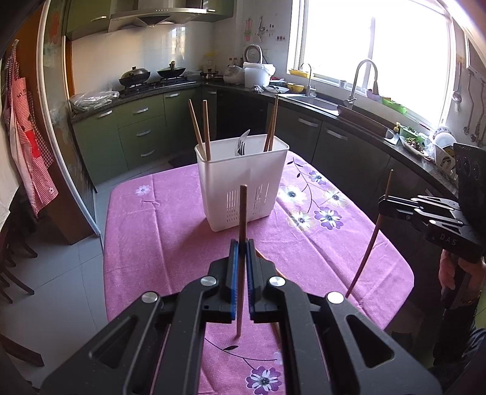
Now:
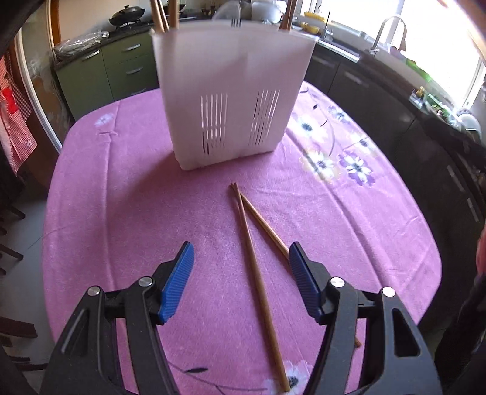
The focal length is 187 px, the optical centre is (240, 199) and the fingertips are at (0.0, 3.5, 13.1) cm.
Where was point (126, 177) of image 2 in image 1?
[175, 236]
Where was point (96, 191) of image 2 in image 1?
[152, 243]
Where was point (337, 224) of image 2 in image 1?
[312, 257]
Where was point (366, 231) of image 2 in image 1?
[334, 259]
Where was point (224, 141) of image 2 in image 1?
[238, 214]
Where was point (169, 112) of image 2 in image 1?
[209, 203]
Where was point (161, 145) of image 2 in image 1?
[195, 214]
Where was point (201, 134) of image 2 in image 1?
[226, 212]
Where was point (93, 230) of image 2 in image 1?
[155, 269]
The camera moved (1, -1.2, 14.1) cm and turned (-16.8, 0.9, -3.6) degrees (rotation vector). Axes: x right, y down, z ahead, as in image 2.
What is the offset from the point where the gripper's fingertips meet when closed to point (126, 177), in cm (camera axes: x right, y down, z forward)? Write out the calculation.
In image 1: (175, 236)
Lens distortion: too large to triangulate
Estimated depth ≈ 20.1 cm
Right of the camera ≈ -14.3 cm
Down from the camera ≈ -2.7 cm
Offset = (right, down, depth) - fingertips = (-14.3, -2.7, 20.1) - (0.0, 3.5, 13.1) = (-14.3, -6.2, 7.0) cm
Between the fingers? no
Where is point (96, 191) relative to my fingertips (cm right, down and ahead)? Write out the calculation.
In image 1: (152, 243)
Lens distortion: too large to triangulate
Estimated depth ≈ 18.7 cm
Right of the camera ≈ -18.4 cm
Down from the camera ≈ -1.0 cm
Offset = (right, down, depth) - fingertips = (-18.4, -1.0, 18.7) - (0.0, 3.5, 13.1) = (-18.4, -4.5, 5.6) cm
Between the fingers? no
